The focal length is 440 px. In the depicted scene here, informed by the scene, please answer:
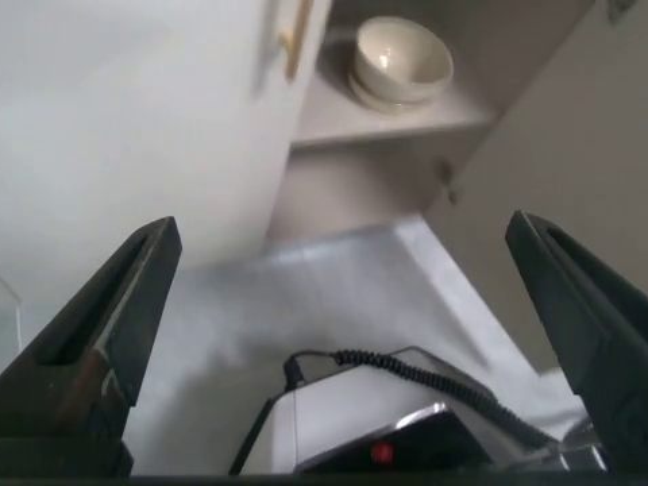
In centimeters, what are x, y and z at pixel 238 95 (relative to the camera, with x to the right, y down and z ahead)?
(-9.7, -16.7, 49.7)

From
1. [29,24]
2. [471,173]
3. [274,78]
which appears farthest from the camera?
[471,173]

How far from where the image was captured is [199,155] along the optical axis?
1.849 feet

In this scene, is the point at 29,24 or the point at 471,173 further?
the point at 471,173

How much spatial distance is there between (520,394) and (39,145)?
100.3 centimetres

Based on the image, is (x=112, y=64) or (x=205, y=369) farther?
(x=205, y=369)

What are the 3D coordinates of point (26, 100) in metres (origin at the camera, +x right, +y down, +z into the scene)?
(-0.282, -0.135, 0.407)

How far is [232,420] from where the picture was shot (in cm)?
78.4

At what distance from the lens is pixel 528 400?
97.0cm

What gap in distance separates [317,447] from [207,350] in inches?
13.23

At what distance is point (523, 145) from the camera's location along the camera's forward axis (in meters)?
0.66

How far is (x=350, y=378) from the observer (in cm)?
61.7

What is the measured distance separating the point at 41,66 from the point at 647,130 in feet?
2.09

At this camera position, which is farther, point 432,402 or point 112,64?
point 432,402

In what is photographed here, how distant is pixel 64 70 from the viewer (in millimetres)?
395

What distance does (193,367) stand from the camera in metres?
0.79

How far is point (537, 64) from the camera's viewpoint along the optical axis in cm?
60.1

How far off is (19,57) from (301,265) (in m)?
0.65

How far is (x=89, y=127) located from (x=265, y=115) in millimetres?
197

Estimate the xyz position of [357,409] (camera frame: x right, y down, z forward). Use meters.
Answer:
(0.044, 0.226, 0.594)

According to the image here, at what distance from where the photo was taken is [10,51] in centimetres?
36.2

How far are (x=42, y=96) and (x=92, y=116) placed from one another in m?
0.05

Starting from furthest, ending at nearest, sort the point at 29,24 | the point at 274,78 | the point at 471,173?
the point at 471,173, the point at 274,78, the point at 29,24
